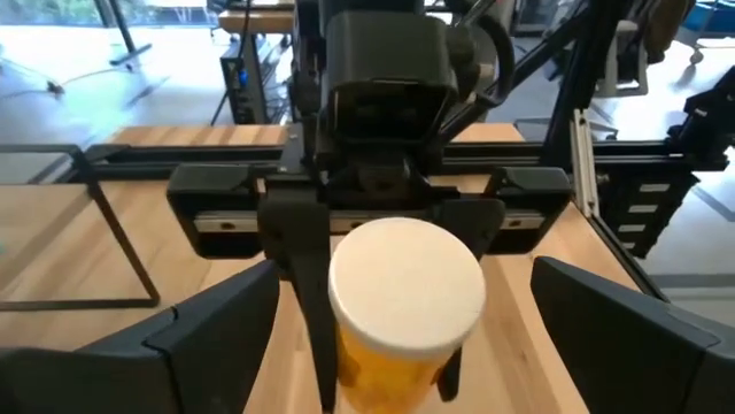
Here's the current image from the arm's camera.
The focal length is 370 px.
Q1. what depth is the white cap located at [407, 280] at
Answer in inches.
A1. From the lens, the white cap located at [407, 280] is about 3.9 inches away.

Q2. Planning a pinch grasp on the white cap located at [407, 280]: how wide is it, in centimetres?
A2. The physical width of the white cap located at [407, 280] comes out to 4.1 centimetres.

